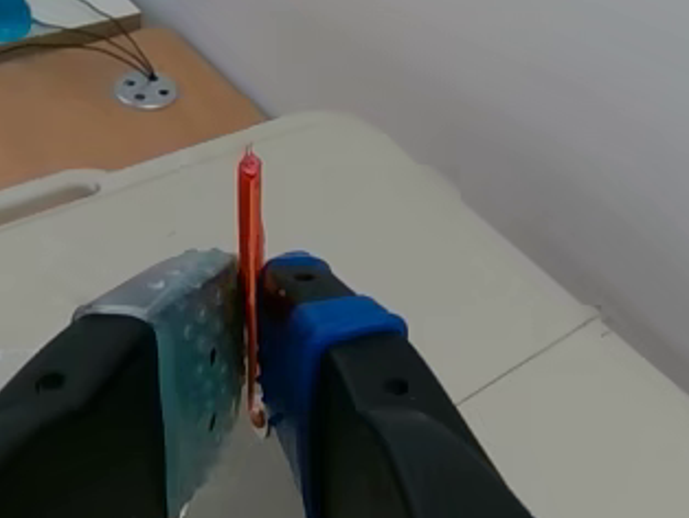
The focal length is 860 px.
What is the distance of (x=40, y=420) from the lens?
8.1cm

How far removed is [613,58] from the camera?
664 mm

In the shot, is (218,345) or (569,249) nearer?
(218,345)

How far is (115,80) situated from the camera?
1.032 metres

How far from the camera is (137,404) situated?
0.098 m

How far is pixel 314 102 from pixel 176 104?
177 mm

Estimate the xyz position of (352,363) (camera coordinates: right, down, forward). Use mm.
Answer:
(1, 12, 96)

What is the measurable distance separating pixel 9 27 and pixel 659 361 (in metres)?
0.827

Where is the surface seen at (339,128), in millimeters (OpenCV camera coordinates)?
(-4, -102, 673)

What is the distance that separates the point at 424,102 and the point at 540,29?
0.519ft

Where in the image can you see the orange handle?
[249,216]

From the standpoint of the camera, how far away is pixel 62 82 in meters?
1.010

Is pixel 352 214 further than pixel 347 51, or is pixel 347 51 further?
pixel 347 51

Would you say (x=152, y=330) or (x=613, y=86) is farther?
(x=613, y=86)

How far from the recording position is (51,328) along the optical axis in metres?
0.491

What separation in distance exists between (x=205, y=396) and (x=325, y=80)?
840mm

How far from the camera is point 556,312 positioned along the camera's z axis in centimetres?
57.6

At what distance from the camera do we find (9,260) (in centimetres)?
52.0
